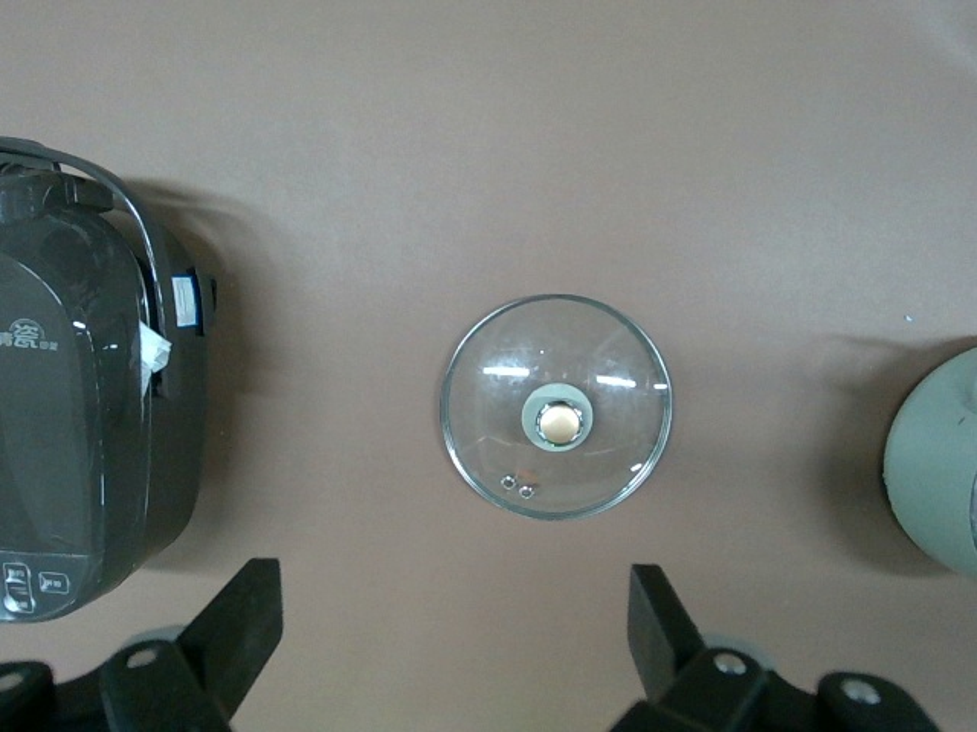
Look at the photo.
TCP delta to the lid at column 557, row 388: 7.4 cm to the right; 1.0 cm up; 42.6 cm forward
